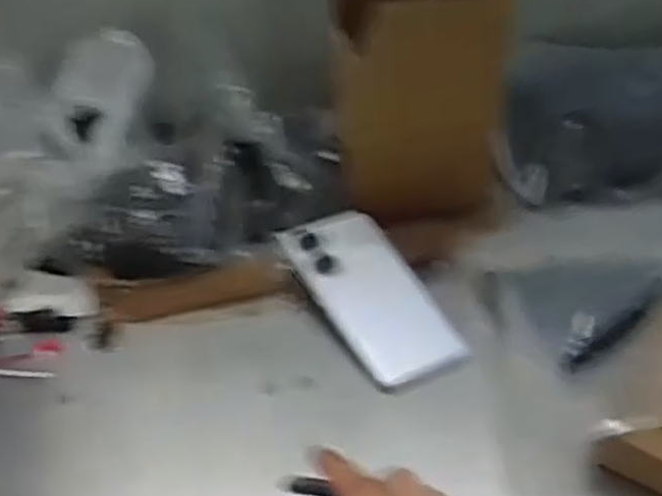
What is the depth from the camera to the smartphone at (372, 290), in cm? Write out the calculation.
Edge pixels: (313, 221), (426, 377)
Actual span across the view: about 14.7 cm
Apparent span = sqrt((426 - 313)^2 + (377 - 221)^2) = 193 px
Focal length: about 800 px
Distance from the camera = focal length * actual span / apparent span = 800 * 14.7 / 193 = 60.9 cm
